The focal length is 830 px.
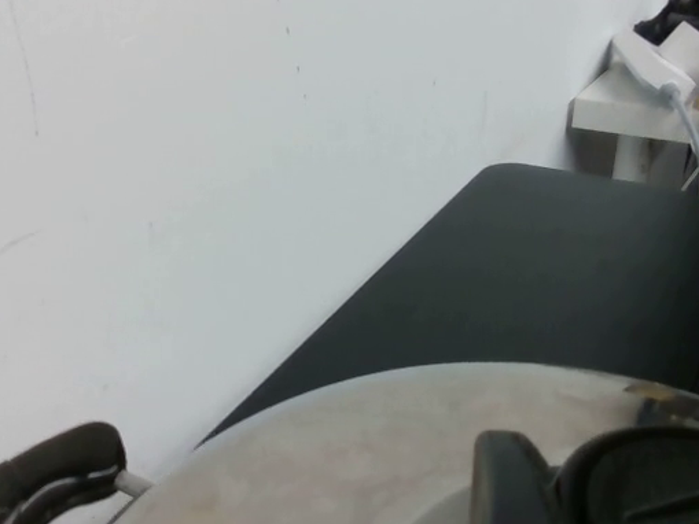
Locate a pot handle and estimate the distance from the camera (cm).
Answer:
[8,510], 28.4 cm

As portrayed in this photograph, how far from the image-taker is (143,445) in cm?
37.9

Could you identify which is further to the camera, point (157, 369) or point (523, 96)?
point (523, 96)

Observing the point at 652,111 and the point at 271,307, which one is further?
the point at 652,111

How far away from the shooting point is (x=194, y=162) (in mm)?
368

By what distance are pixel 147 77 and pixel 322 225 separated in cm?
17.0

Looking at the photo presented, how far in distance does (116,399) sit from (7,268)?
88mm

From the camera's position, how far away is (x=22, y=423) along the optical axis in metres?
0.312

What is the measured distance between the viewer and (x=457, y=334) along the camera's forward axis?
1.609 feet

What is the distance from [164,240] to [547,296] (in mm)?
266

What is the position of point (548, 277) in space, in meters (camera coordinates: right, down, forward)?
(0.130, 0.010, 0.547)

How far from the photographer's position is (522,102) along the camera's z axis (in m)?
0.733

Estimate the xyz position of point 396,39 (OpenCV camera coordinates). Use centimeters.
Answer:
(2.8, -13.5, 50.8)

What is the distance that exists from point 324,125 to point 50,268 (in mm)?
195

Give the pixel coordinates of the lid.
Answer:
(337, 497)

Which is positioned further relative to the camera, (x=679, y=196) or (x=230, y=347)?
(x=679, y=196)

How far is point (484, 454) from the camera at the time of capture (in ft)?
0.338

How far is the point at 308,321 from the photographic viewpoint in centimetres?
49.0

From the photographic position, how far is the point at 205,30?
14.01 inches
